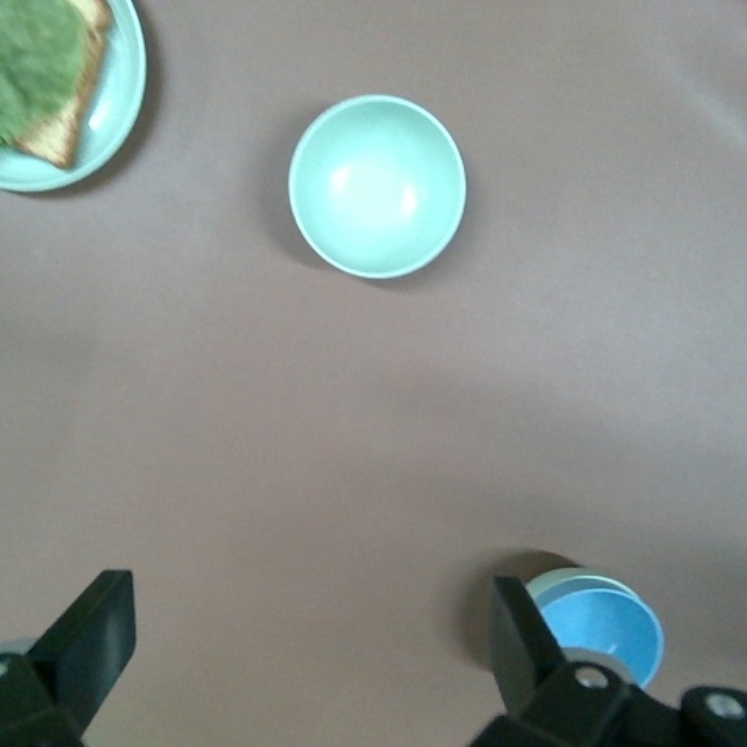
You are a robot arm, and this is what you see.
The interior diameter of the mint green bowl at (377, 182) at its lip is 5.0 in.
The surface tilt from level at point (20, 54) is 10 deg.
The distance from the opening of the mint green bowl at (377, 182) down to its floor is 1.7 in.
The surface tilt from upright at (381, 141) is 50 deg.
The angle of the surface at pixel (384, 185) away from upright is 86 deg.
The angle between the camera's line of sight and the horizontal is 79 deg.
